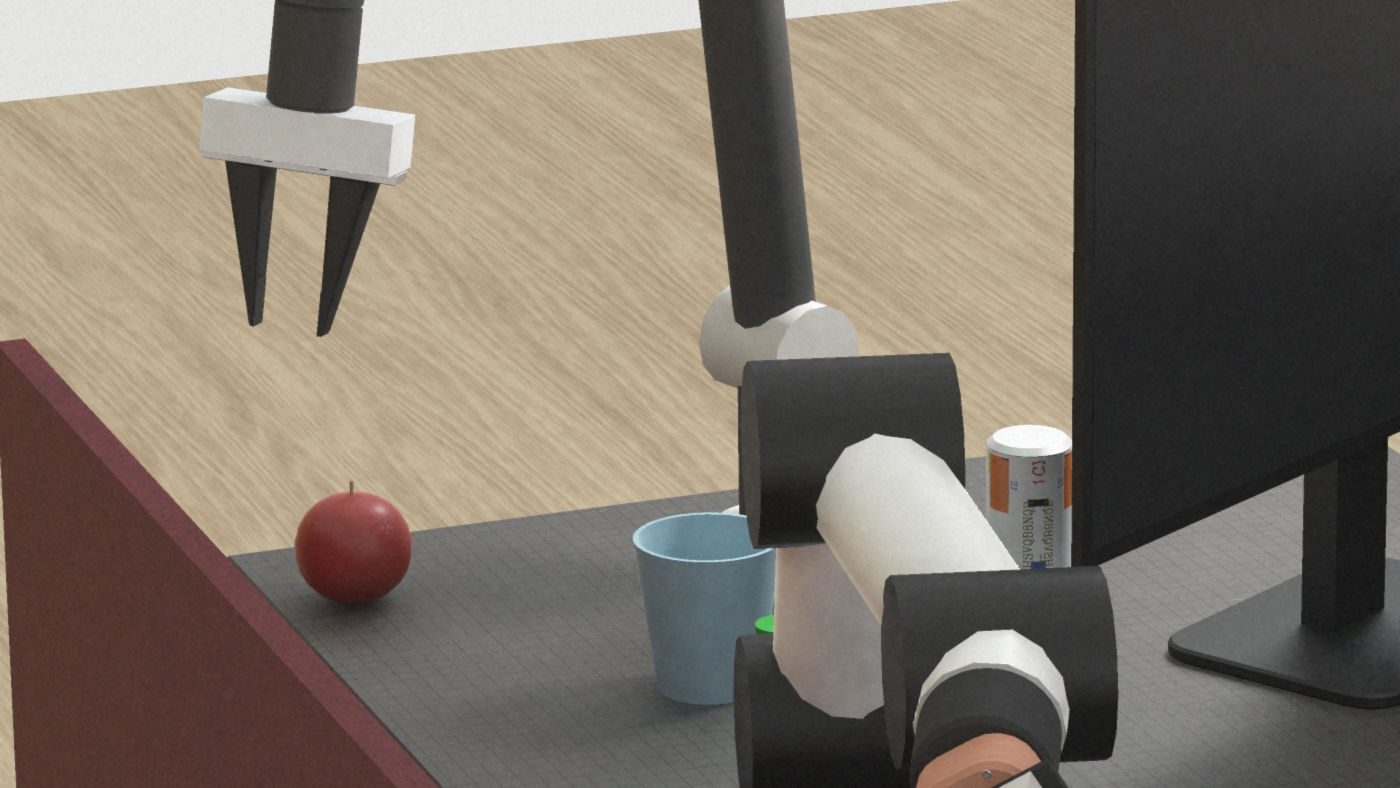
Pixel (729, 459) is at a depth of 22.9 feet.
The cup seen at (701, 600) is at a depth of 12.6 feet.
Pixel (853, 593) is at a depth of 11.4 feet.
Pixel (1128, 626) is at a depth of 13.1 feet.
Pixel (850, 543) is at a depth of 11.1 feet.
